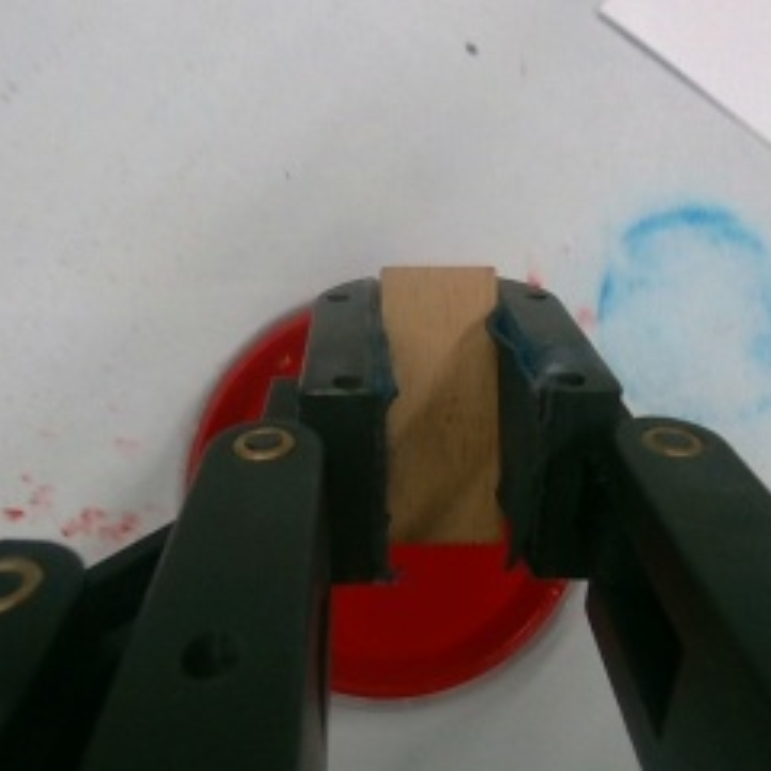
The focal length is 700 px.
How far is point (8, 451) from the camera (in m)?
0.149
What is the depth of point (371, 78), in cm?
16.3
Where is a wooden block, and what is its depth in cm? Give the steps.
Position in the image: (438, 300)
Edge pixels: (438, 267), (442, 540)
Apparent span = √((442 - 438)² + (540 - 267)²) = 273 px
Physical span ≈ 3.9 cm
Distance = focal length × physical span / apparent span = 700 × 3.9 / 273 = 10.0 cm
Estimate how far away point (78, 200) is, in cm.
15.9
